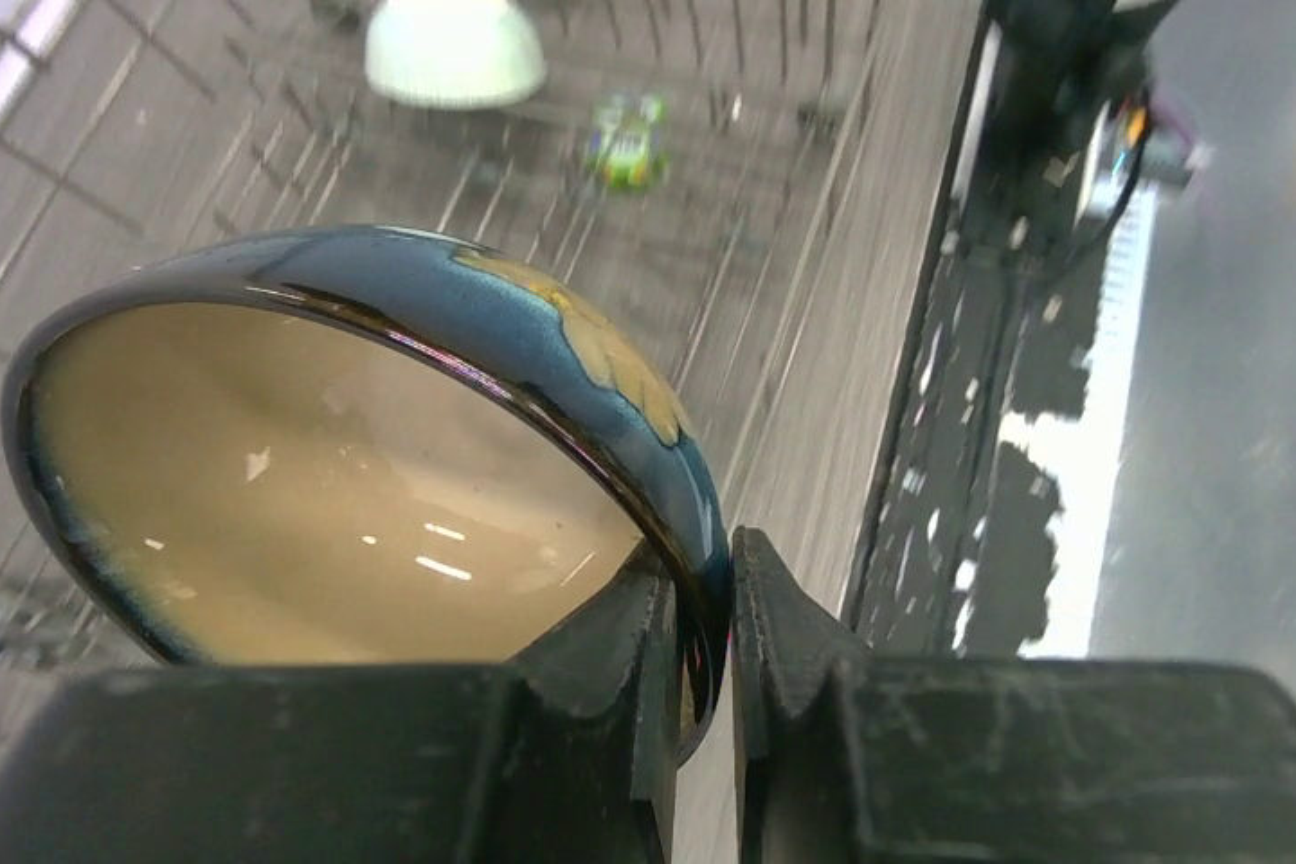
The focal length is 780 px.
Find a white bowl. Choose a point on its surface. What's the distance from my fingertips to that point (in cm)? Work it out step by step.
Where the fingertips would meet: pixel (703, 530), depth ≈ 14.9 cm
White bowl: pixel (454, 49), depth ≈ 44.8 cm
Forward = object depth − fingertip depth = 44.8 − 14.9 = 29.9 cm
Right of the fingertips ≈ -14.9 cm
Down from the fingertips ≈ -24.3 cm
Total distance = √(forward² + right² + down²) = √(29.9² + (-14.9)² + (-24.3)²) = 41.3 cm
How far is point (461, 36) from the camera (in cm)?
44.8
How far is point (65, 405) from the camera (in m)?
0.130
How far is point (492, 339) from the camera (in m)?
0.108
